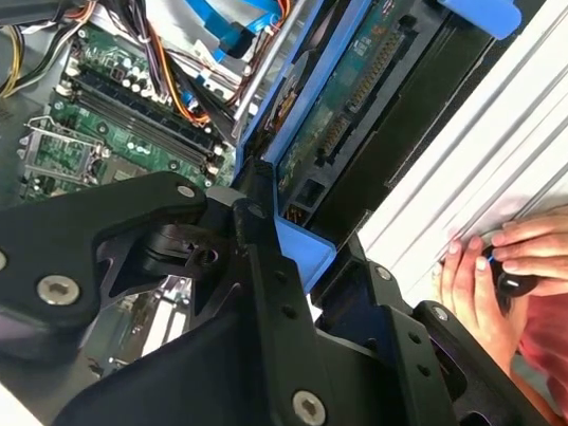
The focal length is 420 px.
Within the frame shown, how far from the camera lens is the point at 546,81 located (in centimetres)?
40.5

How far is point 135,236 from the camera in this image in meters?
0.091

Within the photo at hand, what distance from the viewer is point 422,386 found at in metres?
0.078

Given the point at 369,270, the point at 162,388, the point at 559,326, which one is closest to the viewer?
the point at 162,388

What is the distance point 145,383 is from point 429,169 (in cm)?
42.9

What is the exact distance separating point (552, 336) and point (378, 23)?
70.1 centimetres

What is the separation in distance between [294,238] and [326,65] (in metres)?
0.060

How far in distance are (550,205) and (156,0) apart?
0.453 m

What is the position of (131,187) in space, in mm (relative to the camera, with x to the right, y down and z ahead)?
(-36, -6, 97)

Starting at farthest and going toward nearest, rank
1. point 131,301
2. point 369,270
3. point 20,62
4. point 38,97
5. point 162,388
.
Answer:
point 131,301
point 38,97
point 20,62
point 369,270
point 162,388

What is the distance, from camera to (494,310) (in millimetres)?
458

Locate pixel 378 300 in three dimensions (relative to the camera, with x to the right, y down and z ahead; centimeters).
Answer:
(2.4, 2.3, 10.8)

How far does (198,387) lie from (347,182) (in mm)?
76

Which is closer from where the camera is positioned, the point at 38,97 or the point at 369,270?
the point at 369,270

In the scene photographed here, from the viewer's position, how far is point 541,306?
2.146ft

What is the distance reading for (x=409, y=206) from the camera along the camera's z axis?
0.468m

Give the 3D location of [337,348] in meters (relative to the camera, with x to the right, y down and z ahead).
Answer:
(0.011, 0.028, 0.087)

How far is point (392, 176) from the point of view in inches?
4.70

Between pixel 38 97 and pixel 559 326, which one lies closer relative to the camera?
pixel 38 97

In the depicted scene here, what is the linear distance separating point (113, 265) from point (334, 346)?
51 millimetres

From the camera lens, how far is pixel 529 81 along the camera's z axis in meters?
0.405

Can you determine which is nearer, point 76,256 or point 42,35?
point 76,256

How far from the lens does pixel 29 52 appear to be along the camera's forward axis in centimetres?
36.8
